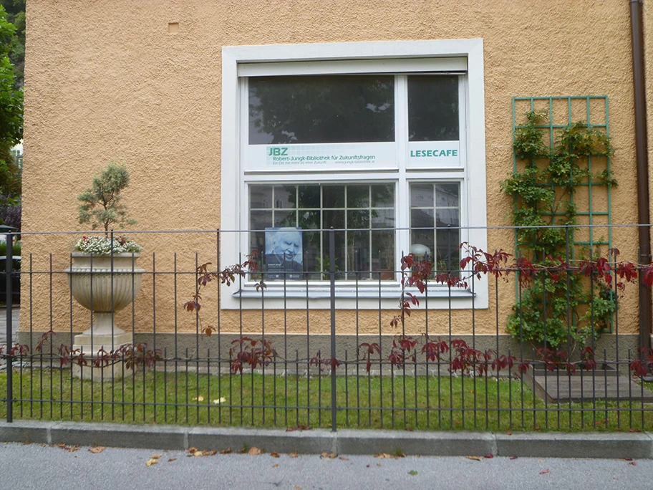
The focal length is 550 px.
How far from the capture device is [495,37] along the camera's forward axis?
6457 mm

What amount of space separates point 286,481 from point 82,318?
4162mm

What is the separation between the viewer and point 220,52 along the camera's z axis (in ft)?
22.0

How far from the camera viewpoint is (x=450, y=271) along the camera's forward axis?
13.7 ft

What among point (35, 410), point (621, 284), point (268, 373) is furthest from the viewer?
point (268, 373)

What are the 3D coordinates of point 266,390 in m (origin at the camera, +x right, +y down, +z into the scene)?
(-0.59, 1.43, 5.38)

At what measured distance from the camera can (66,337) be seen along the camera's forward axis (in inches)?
266

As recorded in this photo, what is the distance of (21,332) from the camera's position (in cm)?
674

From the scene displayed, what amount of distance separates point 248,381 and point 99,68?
4300 mm

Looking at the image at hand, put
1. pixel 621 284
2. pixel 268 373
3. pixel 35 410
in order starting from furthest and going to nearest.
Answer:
pixel 268 373, pixel 35 410, pixel 621 284

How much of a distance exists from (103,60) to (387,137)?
12.0 ft

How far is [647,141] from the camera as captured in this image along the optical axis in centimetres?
611

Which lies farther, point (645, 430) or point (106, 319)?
point (106, 319)

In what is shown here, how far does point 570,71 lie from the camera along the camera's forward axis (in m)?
6.37

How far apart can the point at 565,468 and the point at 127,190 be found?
5.50 m

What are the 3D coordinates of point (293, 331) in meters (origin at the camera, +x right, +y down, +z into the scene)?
(-0.39, 1.03, 6.53)

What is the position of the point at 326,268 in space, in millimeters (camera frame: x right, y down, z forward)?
(4, 277, 6508)

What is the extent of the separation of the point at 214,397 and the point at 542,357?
293cm

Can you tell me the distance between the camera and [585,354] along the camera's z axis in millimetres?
4262

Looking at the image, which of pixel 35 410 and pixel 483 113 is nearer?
pixel 35 410

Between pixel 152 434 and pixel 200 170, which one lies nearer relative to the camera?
pixel 152 434

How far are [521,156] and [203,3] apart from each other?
426 cm

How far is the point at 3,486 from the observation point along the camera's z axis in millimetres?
3590
